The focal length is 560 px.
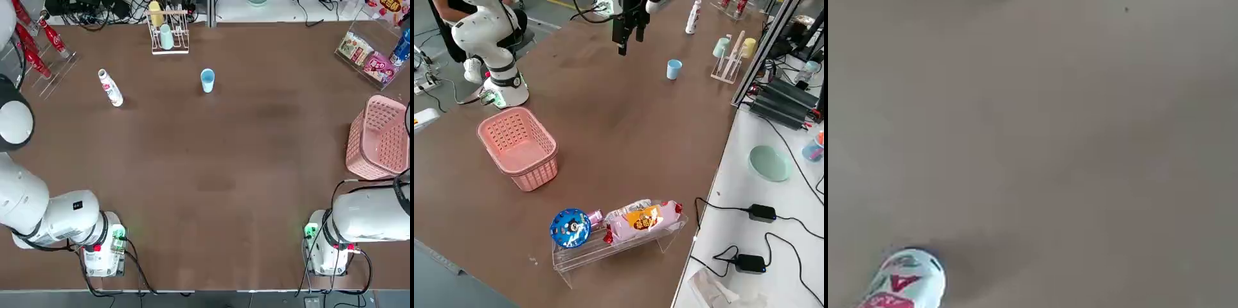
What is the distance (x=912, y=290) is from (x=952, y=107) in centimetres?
18.9

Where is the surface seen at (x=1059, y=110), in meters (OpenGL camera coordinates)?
(0.026, 0.045, -0.570)

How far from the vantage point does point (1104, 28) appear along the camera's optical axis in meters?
0.567

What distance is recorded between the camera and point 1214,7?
57.4 centimetres

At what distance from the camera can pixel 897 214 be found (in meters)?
0.566

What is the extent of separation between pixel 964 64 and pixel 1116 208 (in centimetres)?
21.4

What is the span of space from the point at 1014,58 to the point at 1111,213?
0.615ft

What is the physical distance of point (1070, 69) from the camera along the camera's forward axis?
0.568m

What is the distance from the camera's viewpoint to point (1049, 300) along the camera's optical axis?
0.584m

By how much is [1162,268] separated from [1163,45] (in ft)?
0.758

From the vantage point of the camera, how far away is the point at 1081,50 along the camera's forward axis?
0.567 metres

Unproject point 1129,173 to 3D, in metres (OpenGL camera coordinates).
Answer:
(0.098, -0.020, -0.580)

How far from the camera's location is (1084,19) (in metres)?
0.565

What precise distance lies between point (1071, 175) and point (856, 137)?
222 millimetres

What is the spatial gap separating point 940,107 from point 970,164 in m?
0.066

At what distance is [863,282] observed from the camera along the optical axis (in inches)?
22.36

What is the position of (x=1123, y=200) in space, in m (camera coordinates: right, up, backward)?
(0.093, -0.048, -0.582)

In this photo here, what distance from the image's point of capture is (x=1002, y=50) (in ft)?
1.841
